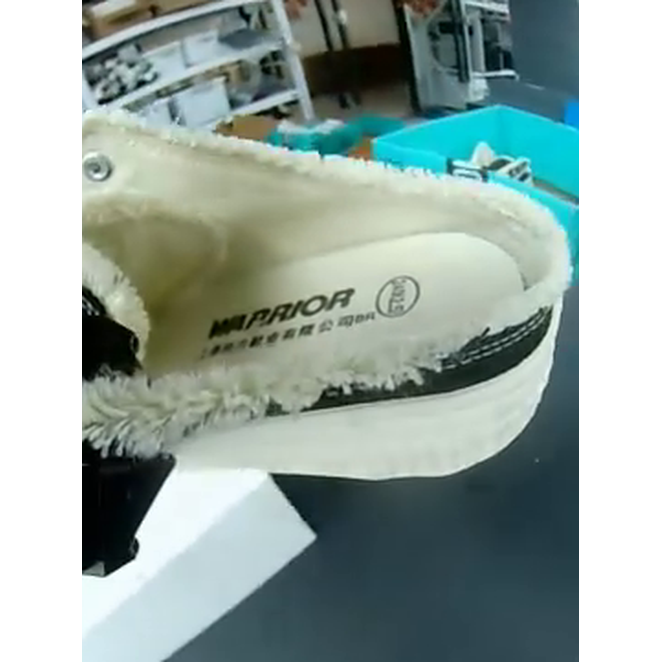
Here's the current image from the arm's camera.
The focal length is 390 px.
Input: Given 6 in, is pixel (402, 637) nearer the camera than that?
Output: no
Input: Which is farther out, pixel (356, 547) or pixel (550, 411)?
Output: pixel (550, 411)
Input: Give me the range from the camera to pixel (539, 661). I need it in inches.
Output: 7.5
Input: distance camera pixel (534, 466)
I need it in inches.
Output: 12.4
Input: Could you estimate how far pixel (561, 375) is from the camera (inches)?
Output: 14.9
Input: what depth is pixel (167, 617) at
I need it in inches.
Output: 7.7
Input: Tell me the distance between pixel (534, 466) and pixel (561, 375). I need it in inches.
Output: 4.8
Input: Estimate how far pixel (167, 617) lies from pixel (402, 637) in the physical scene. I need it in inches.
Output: 7.3
